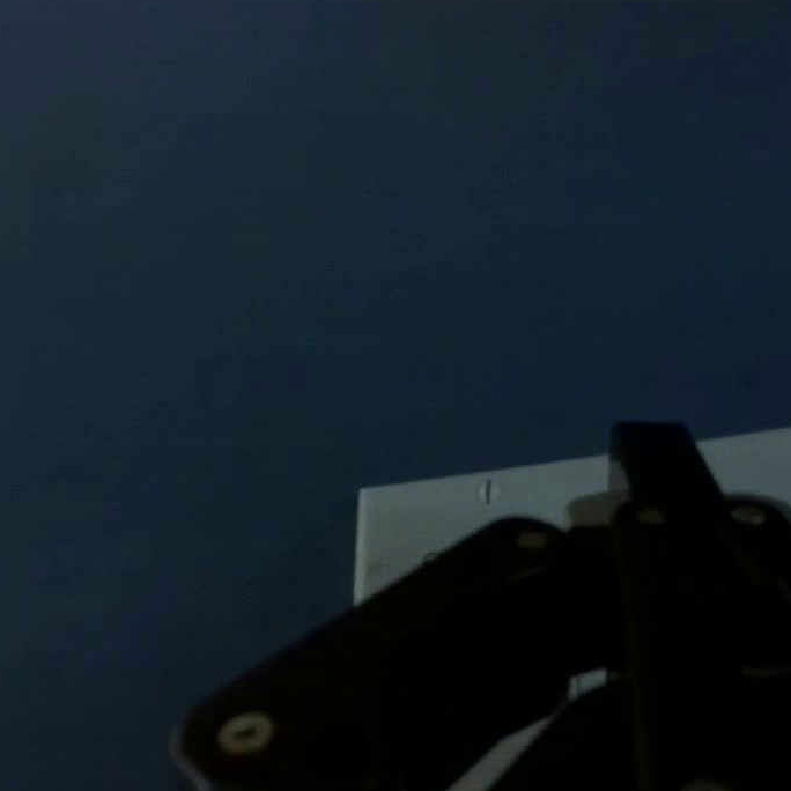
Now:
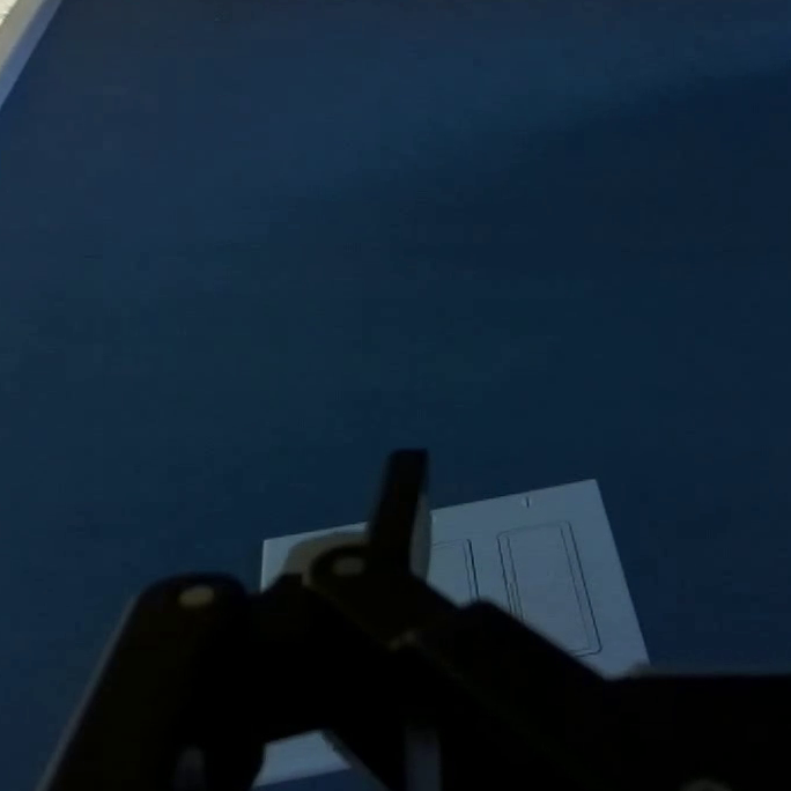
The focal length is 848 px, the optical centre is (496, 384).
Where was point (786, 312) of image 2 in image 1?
out of view
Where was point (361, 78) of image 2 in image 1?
out of view
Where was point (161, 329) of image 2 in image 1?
[197, 142]
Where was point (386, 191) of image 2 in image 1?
out of view
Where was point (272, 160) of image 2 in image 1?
out of view
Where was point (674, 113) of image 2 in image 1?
out of view
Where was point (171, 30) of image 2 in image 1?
out of view
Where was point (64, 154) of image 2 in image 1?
out of view
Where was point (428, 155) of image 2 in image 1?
out of view
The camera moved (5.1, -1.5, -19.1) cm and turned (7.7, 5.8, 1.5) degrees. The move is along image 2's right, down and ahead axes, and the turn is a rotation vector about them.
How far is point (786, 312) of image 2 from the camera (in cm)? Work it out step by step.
Same point in image 1: out of view, so can't triangulate
Depth by eye ≈ 47.4 cm
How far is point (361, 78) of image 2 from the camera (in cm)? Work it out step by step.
Same point in image 1: out of view, so can't triangulate
Depth by eye ≈ 75.3 cm
